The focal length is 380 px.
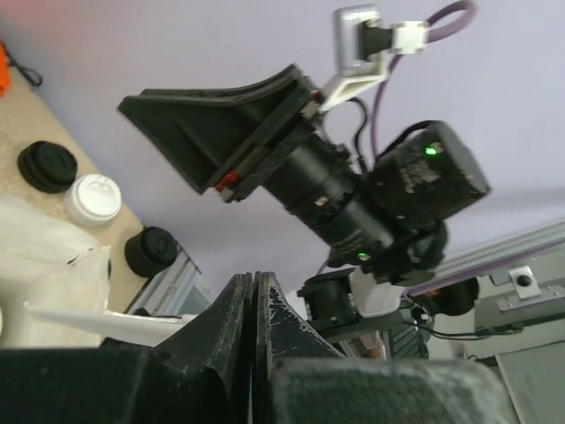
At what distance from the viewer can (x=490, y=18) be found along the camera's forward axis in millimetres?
564

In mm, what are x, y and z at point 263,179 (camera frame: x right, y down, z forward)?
(-13, -21, 252)

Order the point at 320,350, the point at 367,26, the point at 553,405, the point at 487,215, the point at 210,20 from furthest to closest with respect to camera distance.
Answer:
1. the point at 553,405
2. the point at 487,215
3. the point at 210,20
4. the point at 367,26
5. the point at 320,350

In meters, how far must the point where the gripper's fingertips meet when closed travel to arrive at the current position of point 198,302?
0.754

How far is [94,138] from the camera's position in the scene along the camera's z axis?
2.527 feet

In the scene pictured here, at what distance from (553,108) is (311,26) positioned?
0.407 metres

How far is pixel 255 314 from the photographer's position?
0.098 m

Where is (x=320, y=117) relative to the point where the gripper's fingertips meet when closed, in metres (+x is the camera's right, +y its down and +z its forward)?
(0.034, -0.086, 0.090)

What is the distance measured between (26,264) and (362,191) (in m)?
0.335

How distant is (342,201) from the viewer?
27.5 centimetres

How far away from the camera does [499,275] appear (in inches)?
29.11

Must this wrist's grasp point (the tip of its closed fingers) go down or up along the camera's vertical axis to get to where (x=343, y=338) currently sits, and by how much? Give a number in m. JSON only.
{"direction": "down", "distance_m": 0.147}

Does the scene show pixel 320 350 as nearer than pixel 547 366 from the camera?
Yes

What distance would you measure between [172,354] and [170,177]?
747mm

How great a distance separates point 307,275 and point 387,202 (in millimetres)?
592

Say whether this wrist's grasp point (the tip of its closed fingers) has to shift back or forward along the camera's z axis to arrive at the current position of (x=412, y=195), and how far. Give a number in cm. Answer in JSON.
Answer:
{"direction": "forward", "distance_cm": 10.8}

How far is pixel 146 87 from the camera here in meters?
0.701

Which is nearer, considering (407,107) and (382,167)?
(382,167)

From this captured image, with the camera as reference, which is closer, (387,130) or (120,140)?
(387,130)

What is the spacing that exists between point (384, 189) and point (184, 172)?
13.9 cm

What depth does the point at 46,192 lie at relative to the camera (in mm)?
631

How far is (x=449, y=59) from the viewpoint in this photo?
59.9 centimetres

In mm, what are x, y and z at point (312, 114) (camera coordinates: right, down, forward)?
(18, -59, 231)

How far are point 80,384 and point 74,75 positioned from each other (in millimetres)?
827

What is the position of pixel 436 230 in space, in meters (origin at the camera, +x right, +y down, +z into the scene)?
(0.113, 0.014, 0.280)

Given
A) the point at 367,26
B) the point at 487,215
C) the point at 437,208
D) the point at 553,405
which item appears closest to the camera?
the point at 367,26

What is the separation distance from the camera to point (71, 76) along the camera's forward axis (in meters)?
0.715
